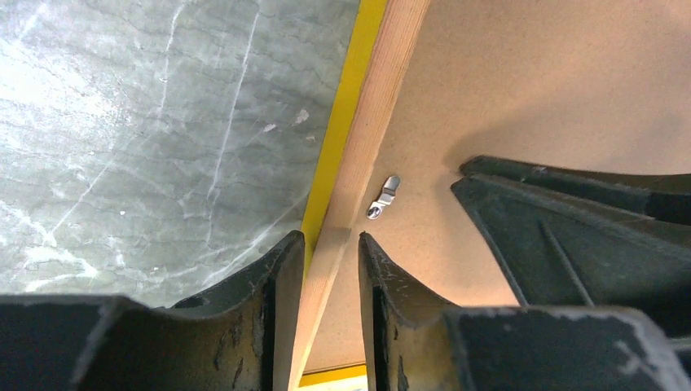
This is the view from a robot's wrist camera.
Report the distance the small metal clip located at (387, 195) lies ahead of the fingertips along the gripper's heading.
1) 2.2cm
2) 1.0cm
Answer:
1)
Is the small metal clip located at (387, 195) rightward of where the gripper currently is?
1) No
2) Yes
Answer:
2)
